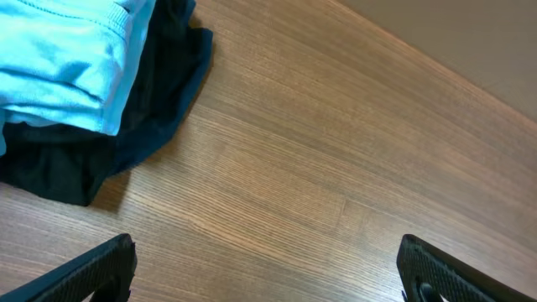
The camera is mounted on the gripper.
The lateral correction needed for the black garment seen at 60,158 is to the left.
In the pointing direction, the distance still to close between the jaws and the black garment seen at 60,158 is 0.111 metres.
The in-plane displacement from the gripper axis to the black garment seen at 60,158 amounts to 0.158 metres to the left and 0.023 metres down.
